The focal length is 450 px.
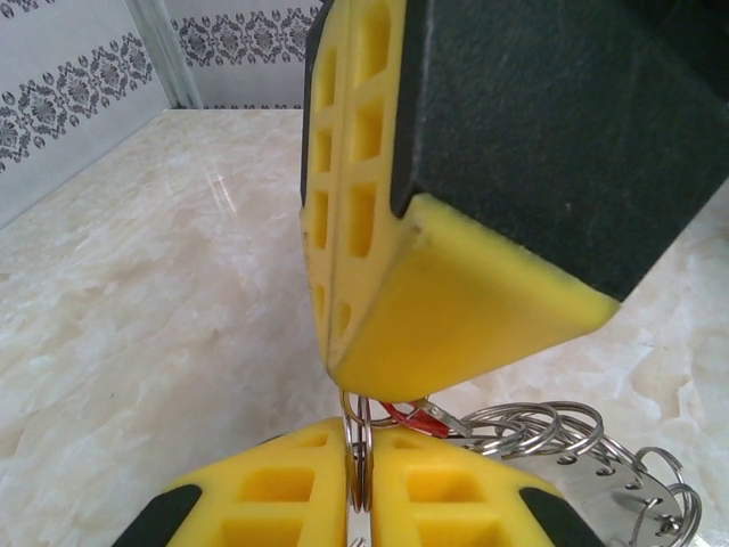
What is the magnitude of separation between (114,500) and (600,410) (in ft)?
0.904

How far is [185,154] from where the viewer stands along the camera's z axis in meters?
0.566

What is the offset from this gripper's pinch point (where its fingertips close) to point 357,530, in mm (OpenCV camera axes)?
(-1, 91, 126)

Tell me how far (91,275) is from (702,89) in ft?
1.492

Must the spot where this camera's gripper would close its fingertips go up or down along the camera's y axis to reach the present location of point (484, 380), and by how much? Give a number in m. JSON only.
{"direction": "down", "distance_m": 0.028}

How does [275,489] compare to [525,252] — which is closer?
[525,252]

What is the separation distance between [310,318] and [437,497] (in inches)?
10.19

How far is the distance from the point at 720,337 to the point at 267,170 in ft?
1.398

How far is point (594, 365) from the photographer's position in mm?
265

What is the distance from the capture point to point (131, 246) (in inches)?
16.99

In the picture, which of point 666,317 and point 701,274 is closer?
point 666,317

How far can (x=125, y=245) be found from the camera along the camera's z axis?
43.5cm

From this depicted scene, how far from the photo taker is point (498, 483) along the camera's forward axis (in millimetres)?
66

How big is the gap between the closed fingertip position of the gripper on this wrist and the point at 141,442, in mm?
234

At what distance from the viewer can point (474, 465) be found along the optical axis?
0.072 m

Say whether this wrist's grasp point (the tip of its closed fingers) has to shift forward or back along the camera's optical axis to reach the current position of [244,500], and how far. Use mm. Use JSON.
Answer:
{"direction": "back", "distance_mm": 28}

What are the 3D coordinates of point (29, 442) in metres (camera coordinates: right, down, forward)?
(-0.212, 0.107, 0.286)

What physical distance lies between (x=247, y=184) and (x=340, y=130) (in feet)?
1.444

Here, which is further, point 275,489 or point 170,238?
point 170,238

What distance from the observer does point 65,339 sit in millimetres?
351

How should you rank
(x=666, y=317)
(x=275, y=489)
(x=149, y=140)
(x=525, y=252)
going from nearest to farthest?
(x=525, y=252), (x=275, y=489), (x=666, y=317), (x=149, y=140)

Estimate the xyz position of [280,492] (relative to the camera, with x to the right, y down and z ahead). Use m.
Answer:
(-0.013, 0.036, 0.074)

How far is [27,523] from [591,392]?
1.066 feet

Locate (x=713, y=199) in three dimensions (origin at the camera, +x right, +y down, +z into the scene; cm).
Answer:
(28.7, -6.2, 35.6)

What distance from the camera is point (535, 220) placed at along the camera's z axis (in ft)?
0.172

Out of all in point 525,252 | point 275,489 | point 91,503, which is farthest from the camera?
point 91,503

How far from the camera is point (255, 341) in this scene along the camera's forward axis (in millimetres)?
320
